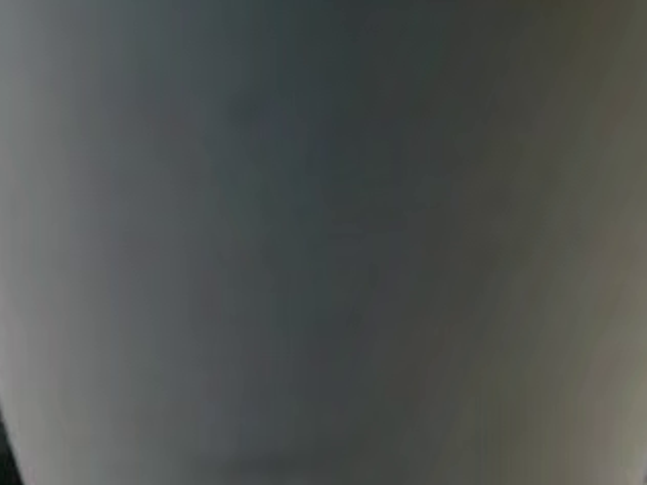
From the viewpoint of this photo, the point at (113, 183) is five centimetres away.
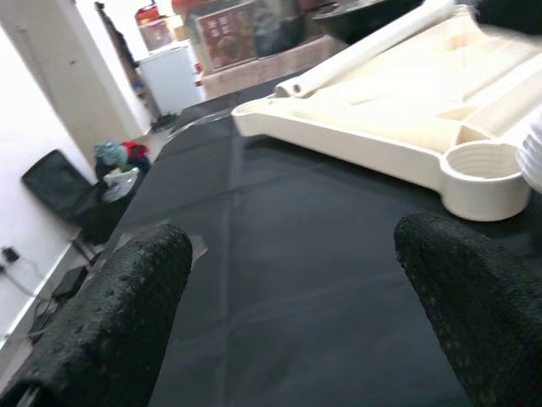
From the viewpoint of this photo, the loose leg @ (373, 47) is forty-nine centimetres away.
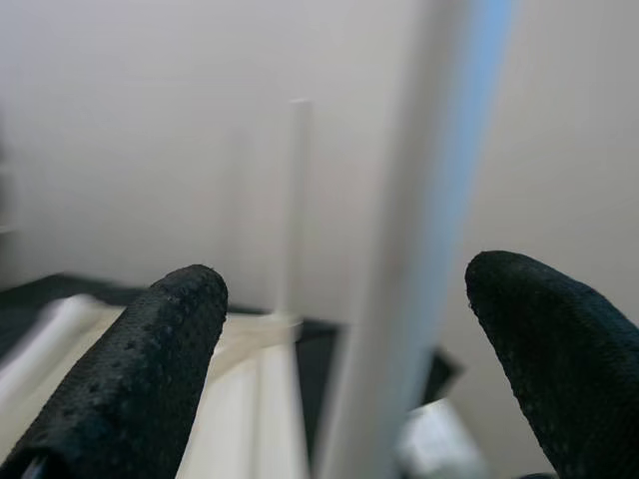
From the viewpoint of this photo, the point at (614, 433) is six centimetres away.
